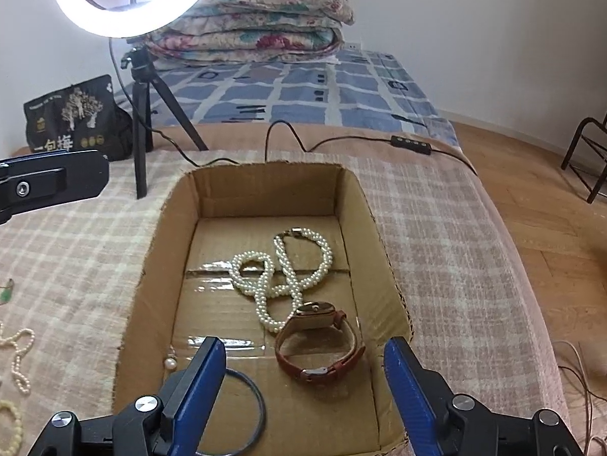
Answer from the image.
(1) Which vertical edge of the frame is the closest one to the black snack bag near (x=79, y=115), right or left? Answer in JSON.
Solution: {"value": "left"}
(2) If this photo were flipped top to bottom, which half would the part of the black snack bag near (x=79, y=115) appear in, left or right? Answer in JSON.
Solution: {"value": "left"}
